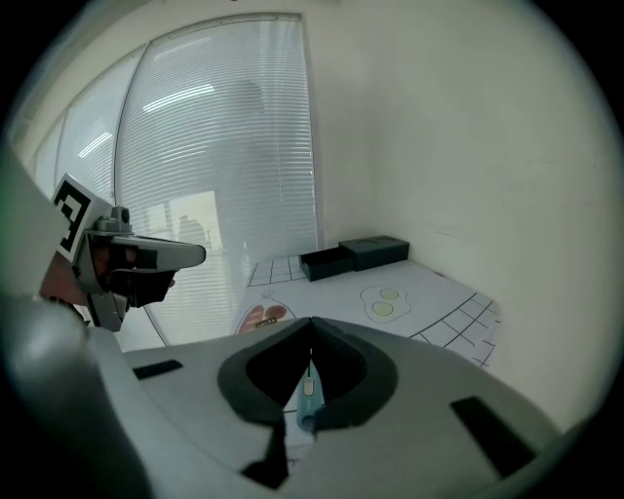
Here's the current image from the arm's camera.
Is the separation between the dark open box and the camera under 30 centimetres? no
Distance between the surface at (224, 331) and the surface at (425, 293) please
Use cm. Roughly is fine. 95 centimetres
Find the distance between the surface at (200, 222) and the camera. Use cm. Roughly is fine. 56 centimetres
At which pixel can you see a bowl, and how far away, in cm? can't see any bowl
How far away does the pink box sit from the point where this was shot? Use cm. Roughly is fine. not in the image
